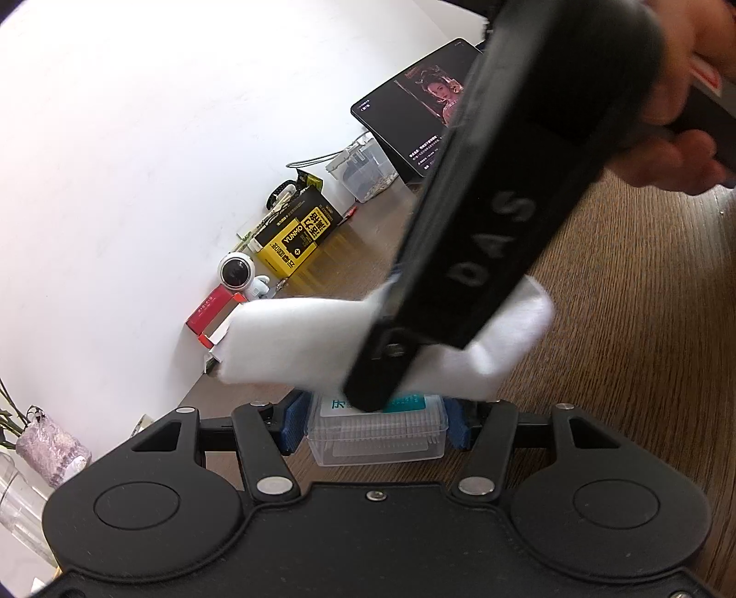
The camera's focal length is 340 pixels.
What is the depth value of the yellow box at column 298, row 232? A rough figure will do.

The depth is 0.72 meters.

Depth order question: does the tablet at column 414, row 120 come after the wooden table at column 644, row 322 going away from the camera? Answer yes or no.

yes

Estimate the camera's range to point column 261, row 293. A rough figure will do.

About 0.69 meters.

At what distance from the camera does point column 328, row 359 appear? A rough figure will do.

I'd say 0.12 meters.

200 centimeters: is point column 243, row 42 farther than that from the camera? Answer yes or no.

no

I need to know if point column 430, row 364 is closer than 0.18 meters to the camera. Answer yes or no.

yes

